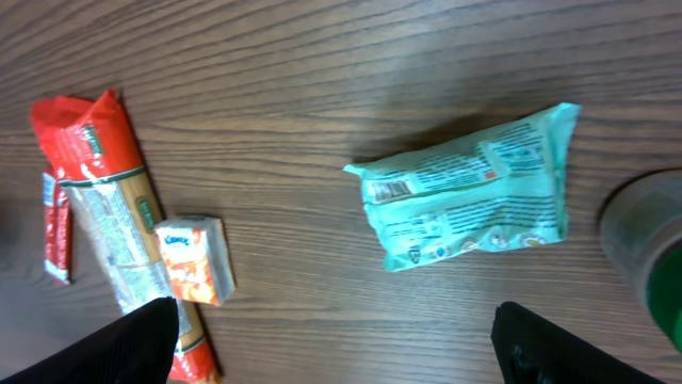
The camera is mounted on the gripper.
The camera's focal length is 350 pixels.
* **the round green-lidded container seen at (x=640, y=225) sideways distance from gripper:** right by 14 centimeters
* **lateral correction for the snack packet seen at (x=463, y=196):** right
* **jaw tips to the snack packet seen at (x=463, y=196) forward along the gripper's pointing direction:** 11 centimeters
